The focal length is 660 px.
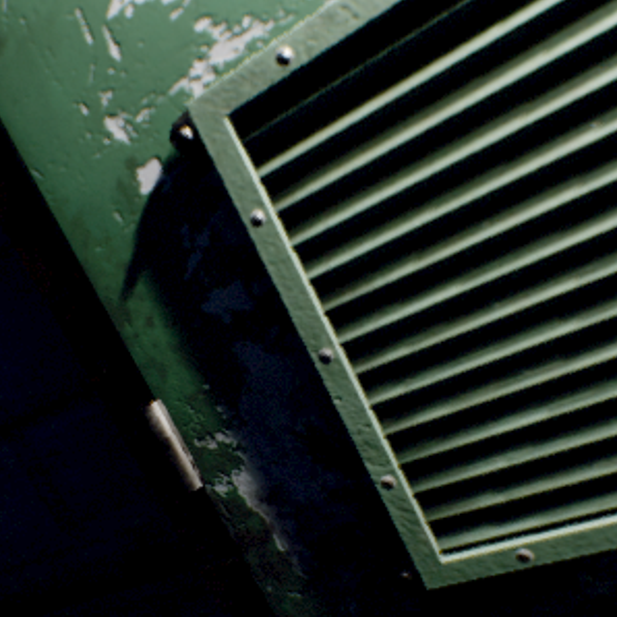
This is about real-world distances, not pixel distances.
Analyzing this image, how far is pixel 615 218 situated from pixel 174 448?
1.87ft

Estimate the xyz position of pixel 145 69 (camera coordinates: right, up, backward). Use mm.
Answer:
(-187, 261, -774)

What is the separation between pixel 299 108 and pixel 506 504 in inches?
19.3

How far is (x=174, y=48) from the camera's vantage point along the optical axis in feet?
2.50

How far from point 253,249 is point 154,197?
5.4 inches

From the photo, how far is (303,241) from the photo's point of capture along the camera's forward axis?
0.75 m

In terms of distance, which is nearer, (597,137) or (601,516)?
(597,137)

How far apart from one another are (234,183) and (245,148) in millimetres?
38

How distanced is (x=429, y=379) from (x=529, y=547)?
0.23m

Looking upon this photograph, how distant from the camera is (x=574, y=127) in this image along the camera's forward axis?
0.68 meters

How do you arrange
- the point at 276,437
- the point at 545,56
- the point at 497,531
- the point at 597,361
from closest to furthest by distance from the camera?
1. the point at 545,56
2. the point at 597,361
3. the point at 497,531
4. the point at 276,437

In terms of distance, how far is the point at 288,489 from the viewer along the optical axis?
2.80 ft

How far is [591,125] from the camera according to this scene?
0.67 meters

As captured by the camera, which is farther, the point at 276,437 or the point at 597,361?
the point at 276,437

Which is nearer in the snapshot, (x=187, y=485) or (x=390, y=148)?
(x=390, y=148)

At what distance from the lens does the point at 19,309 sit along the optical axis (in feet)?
4.23

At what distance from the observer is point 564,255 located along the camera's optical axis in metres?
0.70

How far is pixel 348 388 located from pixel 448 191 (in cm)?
24

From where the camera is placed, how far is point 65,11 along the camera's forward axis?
2.56 feet

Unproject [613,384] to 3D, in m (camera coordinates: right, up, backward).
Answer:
(0.31, -0.08, -0.71)

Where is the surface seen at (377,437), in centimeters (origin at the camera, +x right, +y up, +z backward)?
(8, -16, -78)

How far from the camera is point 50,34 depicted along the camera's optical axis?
79cm

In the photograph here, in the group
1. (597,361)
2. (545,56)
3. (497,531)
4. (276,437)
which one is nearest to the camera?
(545,56)
